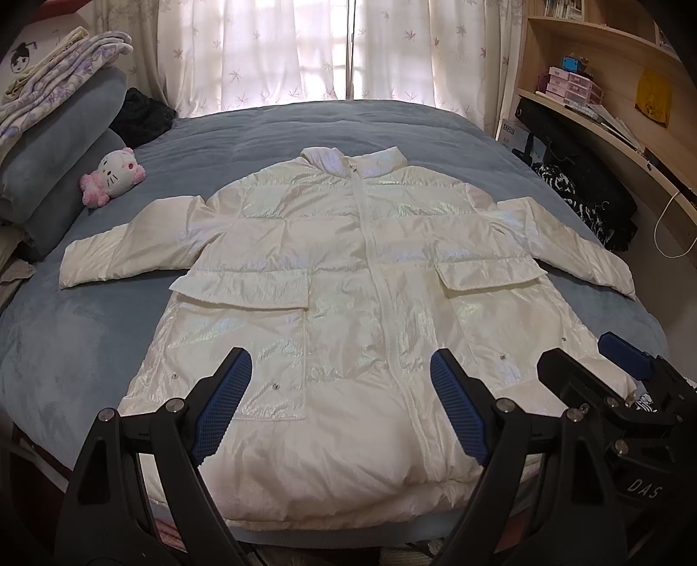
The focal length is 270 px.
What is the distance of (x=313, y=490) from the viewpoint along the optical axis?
0.192 metres

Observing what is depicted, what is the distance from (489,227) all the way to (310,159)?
43.9 cm

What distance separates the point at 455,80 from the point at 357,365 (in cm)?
181.7

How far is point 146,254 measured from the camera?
413mm

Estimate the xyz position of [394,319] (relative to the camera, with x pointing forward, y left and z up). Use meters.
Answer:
(0.347, -0.066, -0.045)

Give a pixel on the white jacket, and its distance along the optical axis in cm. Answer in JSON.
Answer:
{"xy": [349, 304], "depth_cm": 36.2}

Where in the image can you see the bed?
[305,126]

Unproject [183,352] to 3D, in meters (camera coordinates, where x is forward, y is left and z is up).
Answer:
(0.300, 0.209, -0.088)

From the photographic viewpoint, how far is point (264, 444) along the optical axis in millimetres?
222

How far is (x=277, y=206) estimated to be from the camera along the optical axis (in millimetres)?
517

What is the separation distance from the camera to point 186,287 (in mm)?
364

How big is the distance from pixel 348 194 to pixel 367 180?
7.7 centimetres

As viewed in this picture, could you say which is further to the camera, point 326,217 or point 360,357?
point 326,217

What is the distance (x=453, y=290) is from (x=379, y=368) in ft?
0.566

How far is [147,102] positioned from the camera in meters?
1.014

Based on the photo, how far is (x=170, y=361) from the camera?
11.29 inches

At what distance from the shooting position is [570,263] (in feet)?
1.381

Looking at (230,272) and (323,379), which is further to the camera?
(230,272)

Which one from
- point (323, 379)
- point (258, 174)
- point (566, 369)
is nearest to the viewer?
point (566, 369)
